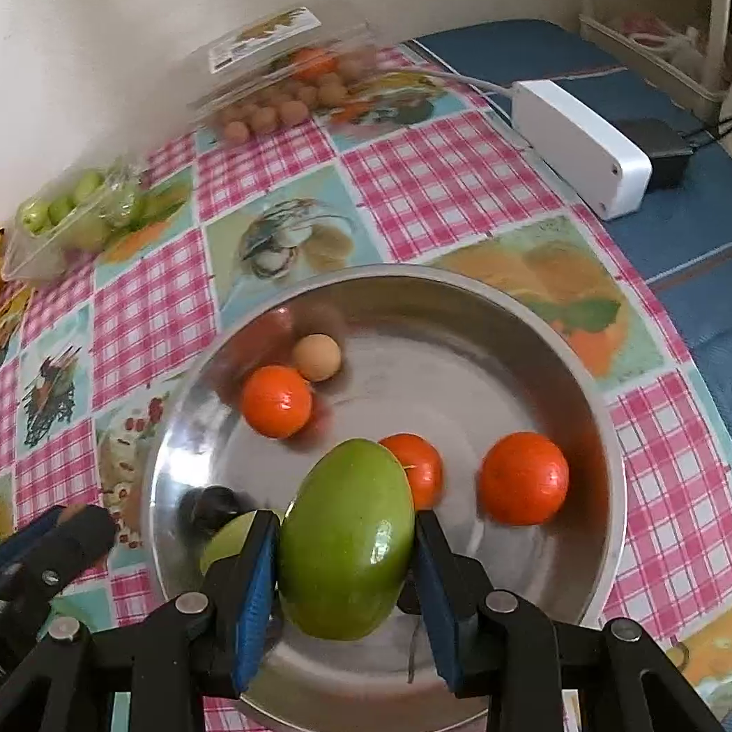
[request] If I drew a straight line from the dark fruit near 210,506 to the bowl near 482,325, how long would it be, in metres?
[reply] Close to 0.164 m.
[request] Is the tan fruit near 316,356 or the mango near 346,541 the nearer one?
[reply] The mango is the nearer one.
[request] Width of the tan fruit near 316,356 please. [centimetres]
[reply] My estimate is 2.7 cm.
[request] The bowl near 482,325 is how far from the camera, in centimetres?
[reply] It's roughly 19.7 cm from the lens.
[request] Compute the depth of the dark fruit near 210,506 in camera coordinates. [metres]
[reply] Maybe 0.211 m.
